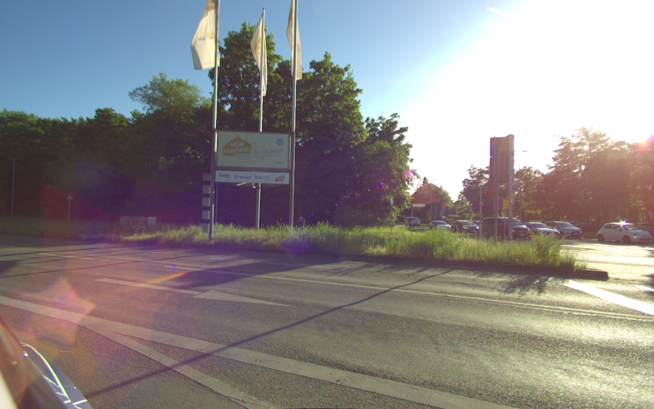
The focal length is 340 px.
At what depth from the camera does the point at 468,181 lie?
70735mm

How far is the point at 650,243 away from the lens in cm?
2382

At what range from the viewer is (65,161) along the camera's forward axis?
50.6 metres

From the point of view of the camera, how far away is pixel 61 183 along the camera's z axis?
42139 millimetres

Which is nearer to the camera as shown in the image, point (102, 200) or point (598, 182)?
point (102, 200)

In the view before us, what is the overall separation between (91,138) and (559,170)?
87608 millimetres

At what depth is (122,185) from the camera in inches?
1597

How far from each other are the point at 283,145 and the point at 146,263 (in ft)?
22.9

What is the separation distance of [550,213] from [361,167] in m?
68.6

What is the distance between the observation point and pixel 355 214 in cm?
3252

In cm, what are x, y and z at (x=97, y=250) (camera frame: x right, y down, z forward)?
(-829, 169, 1255)

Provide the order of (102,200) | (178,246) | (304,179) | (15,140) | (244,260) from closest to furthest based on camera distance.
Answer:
(244,260) → (178,246) → (304,179) → (102,200) → (15,140)

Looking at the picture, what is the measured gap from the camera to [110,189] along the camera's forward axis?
132 feet

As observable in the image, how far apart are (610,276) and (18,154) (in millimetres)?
65606

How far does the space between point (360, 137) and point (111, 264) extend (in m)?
24.8

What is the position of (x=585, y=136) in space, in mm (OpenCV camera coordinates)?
(51714, -12694, 66749)

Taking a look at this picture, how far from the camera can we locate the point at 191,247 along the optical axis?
13136mm

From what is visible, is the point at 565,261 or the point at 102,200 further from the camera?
the point at 102,200

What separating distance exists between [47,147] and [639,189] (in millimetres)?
97768

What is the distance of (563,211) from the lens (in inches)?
3128

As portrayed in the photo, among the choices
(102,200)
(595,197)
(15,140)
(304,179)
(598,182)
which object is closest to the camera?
(304,179)

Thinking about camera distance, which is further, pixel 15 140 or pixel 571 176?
pixel 571 176

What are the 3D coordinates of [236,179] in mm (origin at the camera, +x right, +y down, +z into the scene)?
(-3498, -927, 13852)
